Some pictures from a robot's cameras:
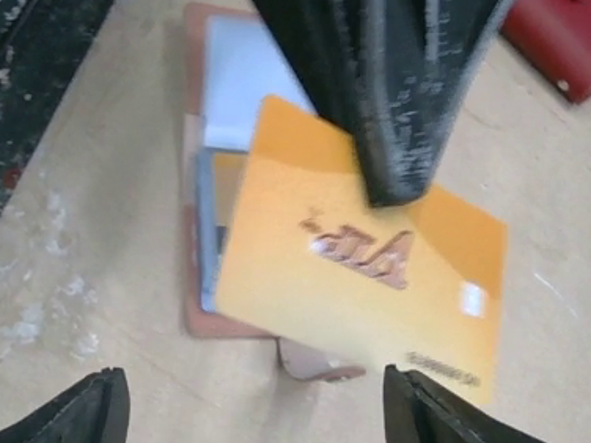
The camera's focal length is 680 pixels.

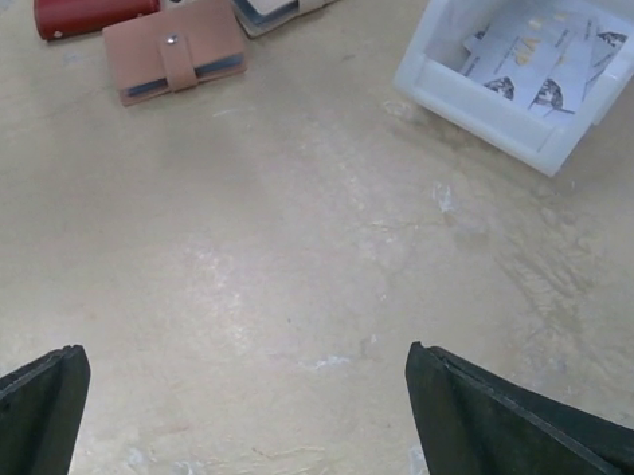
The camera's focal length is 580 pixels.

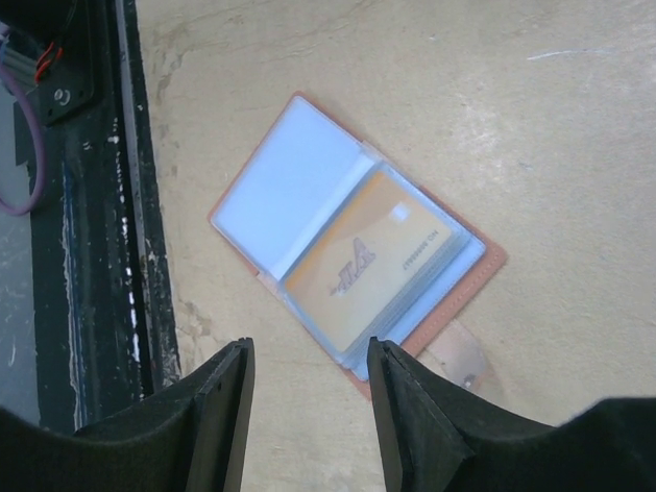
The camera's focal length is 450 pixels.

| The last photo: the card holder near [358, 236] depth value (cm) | 24 |
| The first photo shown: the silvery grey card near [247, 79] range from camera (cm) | 31 |
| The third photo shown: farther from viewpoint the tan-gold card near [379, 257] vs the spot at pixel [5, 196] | spot at pixel [5, 196] |
